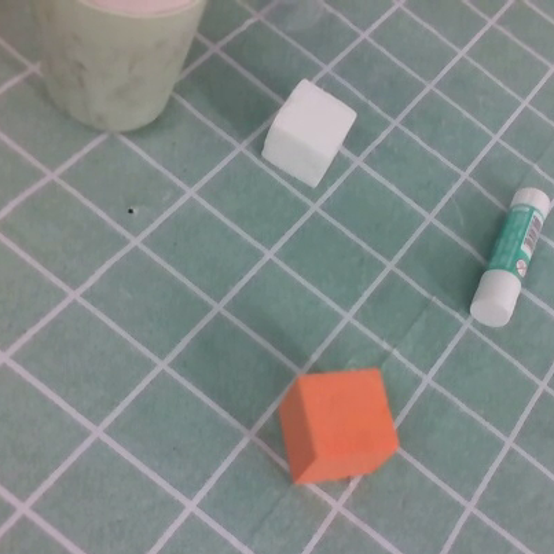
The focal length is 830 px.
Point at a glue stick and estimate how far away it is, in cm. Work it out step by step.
Pixel: (492, 308)
Endpoints: (492, 250), (528, 263)
Size in pixels = √((528 − 492)² + (263 − 250)²) = 38 px
Real size ≈ 1.9 cm
Distance from the camera = focal length × real size ÷ size in pixels = 830 × 1.9 ÷ 38 = 41.5 cm
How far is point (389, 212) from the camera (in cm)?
43.9
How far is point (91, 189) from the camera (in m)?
0.390
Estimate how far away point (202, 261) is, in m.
0.391
